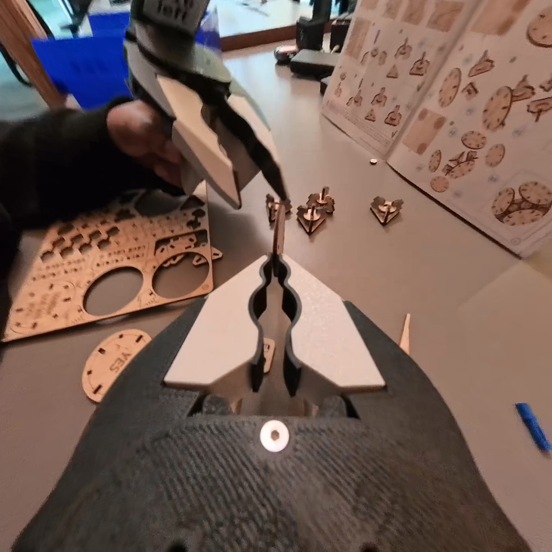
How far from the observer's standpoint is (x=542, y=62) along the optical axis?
0.177 metres

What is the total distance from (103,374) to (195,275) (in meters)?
0.102

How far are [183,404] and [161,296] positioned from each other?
0.171 m

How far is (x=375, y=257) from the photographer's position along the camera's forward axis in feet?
0.724

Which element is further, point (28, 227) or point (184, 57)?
point (28, 227)

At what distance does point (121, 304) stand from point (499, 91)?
378 mm

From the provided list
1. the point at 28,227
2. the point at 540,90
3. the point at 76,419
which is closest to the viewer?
the point at 76,419

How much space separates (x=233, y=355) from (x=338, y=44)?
0.790m

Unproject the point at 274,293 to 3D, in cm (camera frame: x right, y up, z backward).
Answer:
(-0.1, -1.5, -20.5)

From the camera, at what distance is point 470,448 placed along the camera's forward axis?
0.136m

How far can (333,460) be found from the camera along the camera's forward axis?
4.6 centimetres

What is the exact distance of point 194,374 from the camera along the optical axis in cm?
6.6

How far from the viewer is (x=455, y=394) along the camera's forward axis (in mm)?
152

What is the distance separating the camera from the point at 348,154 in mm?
323

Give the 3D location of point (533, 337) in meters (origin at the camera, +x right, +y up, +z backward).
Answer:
(0.189, -0.045, -0.170)

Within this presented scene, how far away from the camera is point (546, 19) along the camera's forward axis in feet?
0.565

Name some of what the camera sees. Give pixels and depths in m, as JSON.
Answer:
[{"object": "illustrated instruction sheets", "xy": [448, 119], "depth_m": 0.236}]

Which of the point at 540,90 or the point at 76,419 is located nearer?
the point at 76,419
